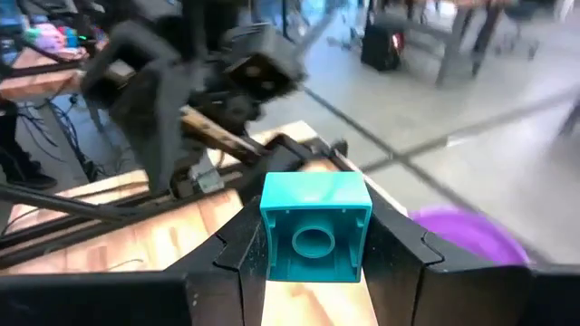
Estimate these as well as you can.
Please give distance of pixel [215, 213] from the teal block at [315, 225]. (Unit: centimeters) My estimate is 58.8 cm.
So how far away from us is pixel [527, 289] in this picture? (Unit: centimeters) Estimated at 3.7 cm.
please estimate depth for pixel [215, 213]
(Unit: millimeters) Roughly 643 mm from the viewpoint.
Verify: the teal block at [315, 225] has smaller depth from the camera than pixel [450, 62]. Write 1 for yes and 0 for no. 1
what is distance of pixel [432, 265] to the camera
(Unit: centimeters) It's 5.9 cm away.
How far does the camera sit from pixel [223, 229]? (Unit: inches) 3.0 in.
